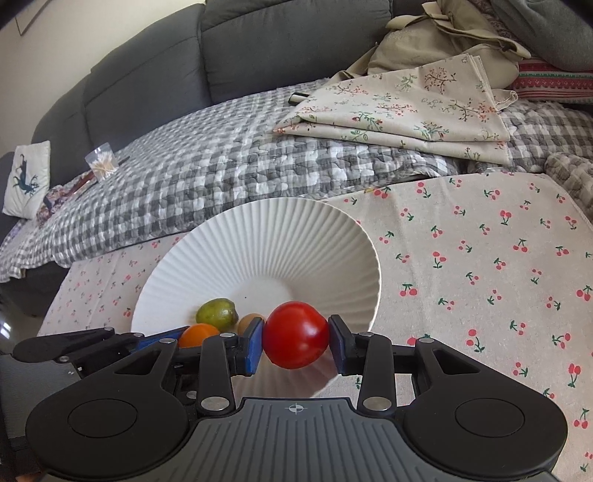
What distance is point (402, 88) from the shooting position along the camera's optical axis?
360mm

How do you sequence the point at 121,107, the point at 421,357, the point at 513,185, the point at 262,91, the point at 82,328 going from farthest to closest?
the point at 121,107
the point at 262,91
the point at 82,328
the point at 513,185
the point at 421,357

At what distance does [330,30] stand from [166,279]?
68.8 centimetres

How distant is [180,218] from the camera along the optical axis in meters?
0.34

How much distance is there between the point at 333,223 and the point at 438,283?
0.330 feet

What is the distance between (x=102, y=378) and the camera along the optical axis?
0.06m

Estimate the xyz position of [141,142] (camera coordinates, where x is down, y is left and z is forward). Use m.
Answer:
(-0.337, 0.462, 0.680)

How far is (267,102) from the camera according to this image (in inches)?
22.47

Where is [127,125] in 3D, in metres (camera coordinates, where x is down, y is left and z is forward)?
(-0.459, 0.596, 0.760)

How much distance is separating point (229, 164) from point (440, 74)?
349 millimetres

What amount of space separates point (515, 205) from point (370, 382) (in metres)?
0.25

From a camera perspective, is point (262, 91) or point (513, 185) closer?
point (513, 185)

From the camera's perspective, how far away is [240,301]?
9.60 inches

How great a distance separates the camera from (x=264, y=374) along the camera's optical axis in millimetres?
171

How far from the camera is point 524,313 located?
0.497ft

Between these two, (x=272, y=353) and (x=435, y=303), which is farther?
(x=435, y=303)

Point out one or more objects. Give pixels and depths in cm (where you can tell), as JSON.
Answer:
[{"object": "orange tomato", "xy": [197, 333]}, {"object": "cherry-print cloth", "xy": [481, 266], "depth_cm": 19.3}, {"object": "red tomato", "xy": [296, 333], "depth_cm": 12.1}]

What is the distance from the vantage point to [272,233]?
0.858 ft
